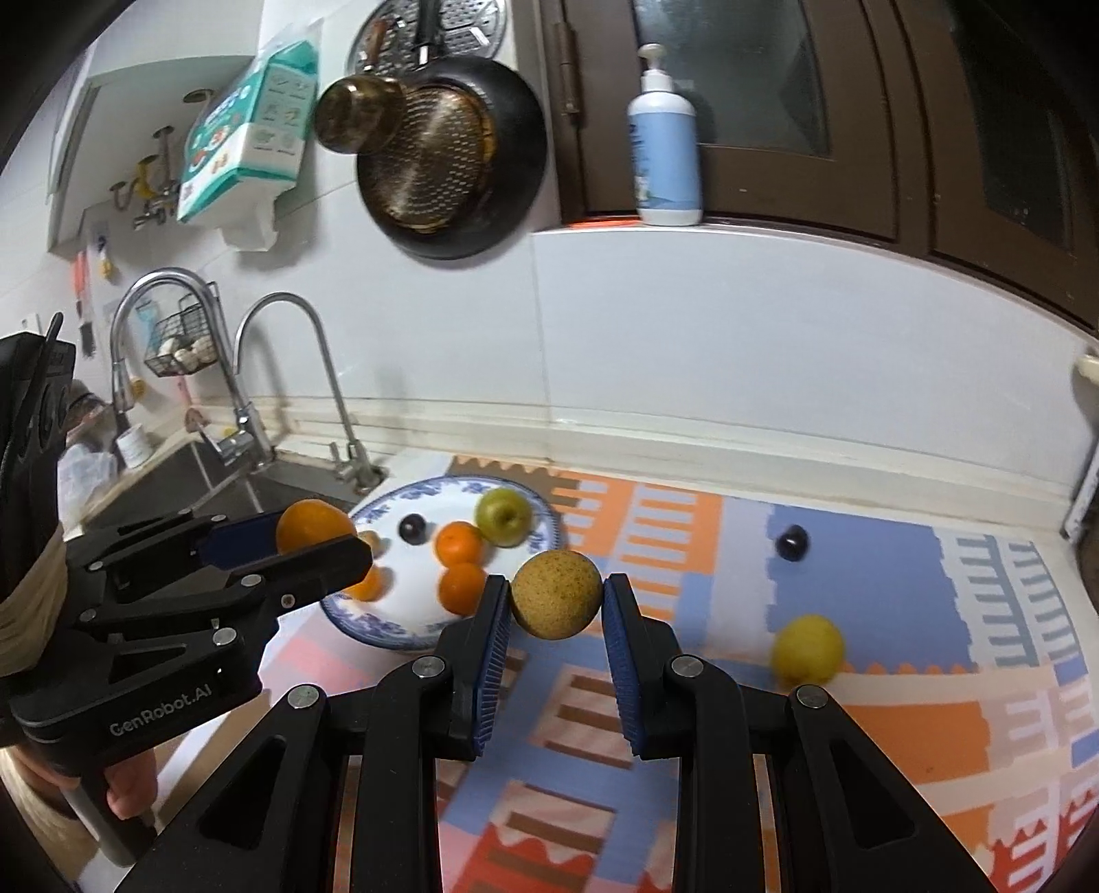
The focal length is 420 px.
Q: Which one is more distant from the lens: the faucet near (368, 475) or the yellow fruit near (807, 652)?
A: The faucet.
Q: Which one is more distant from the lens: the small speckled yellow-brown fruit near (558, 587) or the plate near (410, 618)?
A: The plate.
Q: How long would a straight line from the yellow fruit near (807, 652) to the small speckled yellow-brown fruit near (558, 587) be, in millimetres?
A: 187mm.
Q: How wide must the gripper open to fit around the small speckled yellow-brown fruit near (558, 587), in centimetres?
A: 2.4cm.
